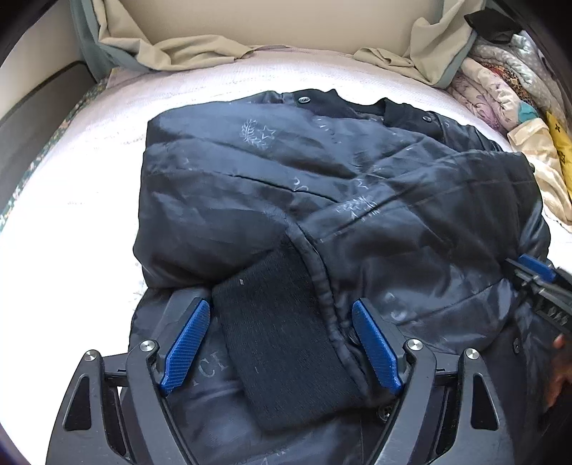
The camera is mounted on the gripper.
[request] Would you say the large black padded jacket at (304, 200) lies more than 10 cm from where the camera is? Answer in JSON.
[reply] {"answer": true}
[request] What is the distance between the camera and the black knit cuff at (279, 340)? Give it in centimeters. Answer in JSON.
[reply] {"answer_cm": 10.2}
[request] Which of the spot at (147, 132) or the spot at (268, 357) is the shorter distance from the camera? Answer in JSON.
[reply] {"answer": "spot at (268, 357)"}
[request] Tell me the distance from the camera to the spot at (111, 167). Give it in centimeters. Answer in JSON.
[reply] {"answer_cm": 24.5}
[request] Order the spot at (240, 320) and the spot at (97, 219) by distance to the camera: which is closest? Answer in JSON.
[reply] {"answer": "spot at (240, 320)"}
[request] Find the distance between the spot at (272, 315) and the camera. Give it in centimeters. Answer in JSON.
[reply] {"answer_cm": 10.9}
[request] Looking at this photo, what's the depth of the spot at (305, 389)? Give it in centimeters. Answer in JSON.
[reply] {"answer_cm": 8.8}
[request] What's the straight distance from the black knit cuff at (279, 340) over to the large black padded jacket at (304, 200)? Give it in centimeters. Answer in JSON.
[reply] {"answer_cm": 8.5}
